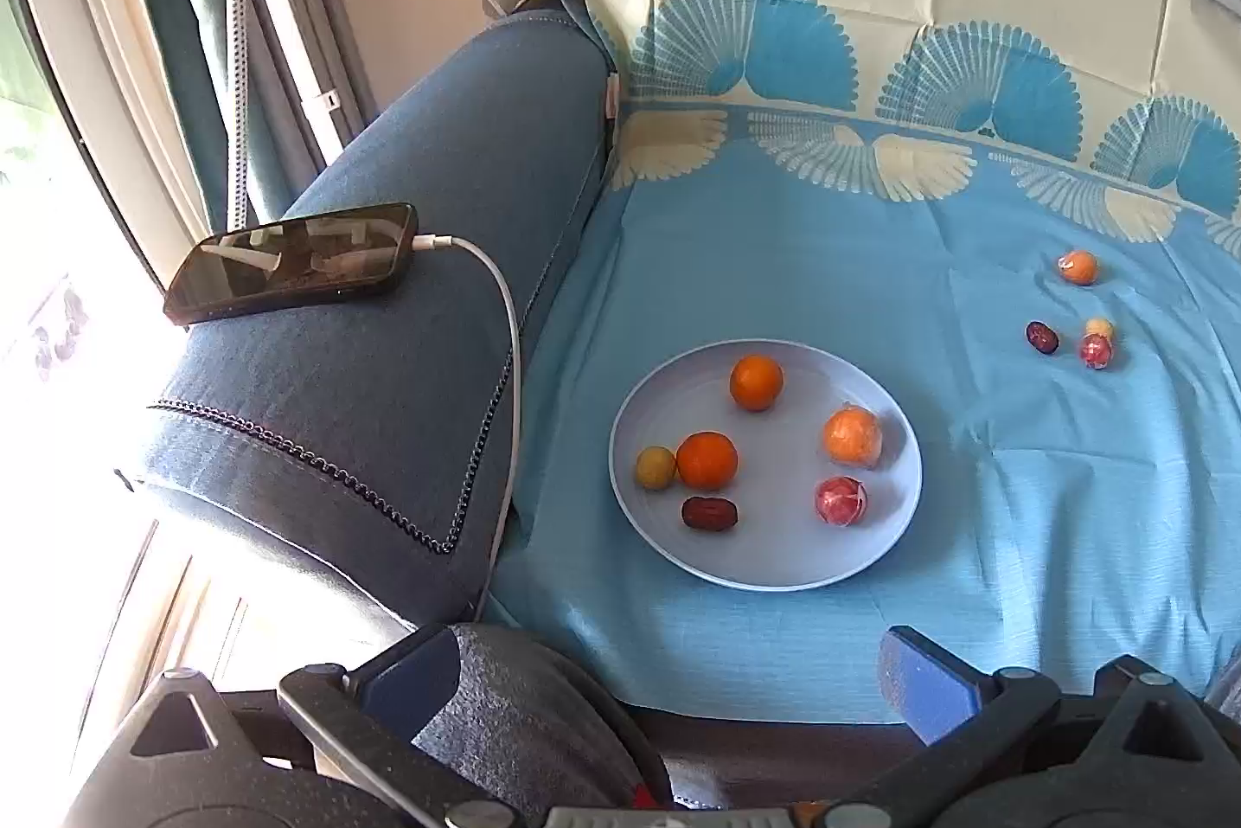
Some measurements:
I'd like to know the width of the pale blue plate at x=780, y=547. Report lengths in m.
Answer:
I'd put it at 0.201 meters.
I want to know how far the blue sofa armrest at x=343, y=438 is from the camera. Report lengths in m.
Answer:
I'd say 0.283 meters.
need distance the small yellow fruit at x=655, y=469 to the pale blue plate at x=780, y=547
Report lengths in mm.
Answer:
90 millimeters or so.
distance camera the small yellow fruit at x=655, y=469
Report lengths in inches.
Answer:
Roughly 15.8 inches from the viewpoint.
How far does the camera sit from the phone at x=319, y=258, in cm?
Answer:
Its depth is about 31.6 centimeters.
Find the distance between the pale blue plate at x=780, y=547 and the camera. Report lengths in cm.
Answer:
Maybe 38.5 centimeters.
